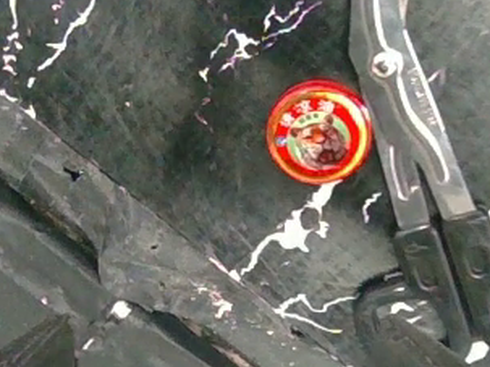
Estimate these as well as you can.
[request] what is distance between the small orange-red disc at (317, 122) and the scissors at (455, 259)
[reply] 2.1 inches.
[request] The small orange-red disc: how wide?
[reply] 1.0 inches.
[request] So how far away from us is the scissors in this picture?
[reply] 7.4 inches.
